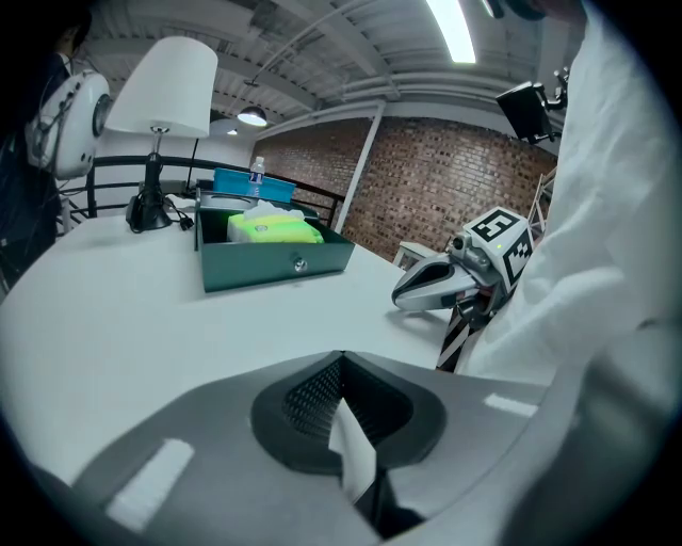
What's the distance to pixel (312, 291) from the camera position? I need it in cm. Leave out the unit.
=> 22.0
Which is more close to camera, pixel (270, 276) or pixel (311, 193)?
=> pixel (270, 276)
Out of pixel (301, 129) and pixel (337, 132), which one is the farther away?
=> pixel (301, 129)
